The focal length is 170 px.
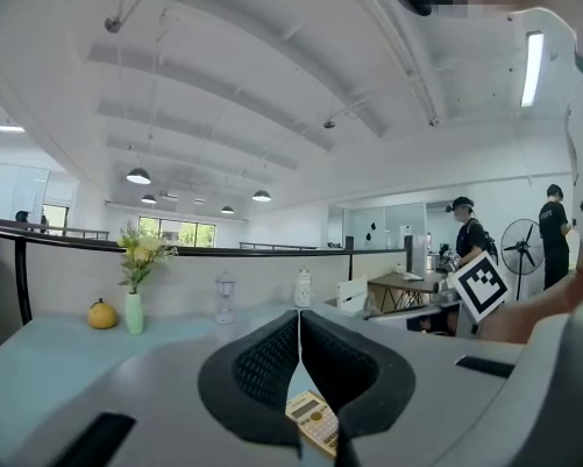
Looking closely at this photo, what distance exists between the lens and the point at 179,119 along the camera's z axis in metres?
3.225

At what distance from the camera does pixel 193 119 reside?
3289 millimetres

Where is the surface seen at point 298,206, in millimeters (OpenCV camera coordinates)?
(216, -835, 5401)

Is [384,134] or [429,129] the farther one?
[384,134]

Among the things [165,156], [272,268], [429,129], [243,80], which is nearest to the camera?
[272,268]

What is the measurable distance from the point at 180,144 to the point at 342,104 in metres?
4.194

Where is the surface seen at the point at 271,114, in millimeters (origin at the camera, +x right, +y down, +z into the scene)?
(-423, -2470, 3198)

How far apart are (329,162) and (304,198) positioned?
4.288 feet

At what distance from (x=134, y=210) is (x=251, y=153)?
4226 millimetres

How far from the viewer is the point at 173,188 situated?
5.132 m

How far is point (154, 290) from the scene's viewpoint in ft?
1.759

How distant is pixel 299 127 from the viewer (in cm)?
368.2

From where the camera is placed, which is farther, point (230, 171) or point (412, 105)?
point (230, 171)

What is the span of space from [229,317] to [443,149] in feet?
13.795

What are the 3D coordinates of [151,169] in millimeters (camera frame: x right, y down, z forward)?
(-4519, -2010, 4595)

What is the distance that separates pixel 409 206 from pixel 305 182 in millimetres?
3200

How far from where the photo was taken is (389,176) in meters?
3.474

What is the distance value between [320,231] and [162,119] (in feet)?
16.142

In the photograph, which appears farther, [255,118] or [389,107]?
[255,118]

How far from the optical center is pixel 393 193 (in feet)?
11.197

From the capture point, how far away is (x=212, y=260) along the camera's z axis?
684mm

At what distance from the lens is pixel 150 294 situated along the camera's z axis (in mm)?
526

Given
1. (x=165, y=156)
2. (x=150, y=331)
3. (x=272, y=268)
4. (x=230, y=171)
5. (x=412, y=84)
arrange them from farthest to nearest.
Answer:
(x=230, y=171)
(x=165, y=156)
(x=412, y=84)
(x=272, y=268)
(x=150, y=331)
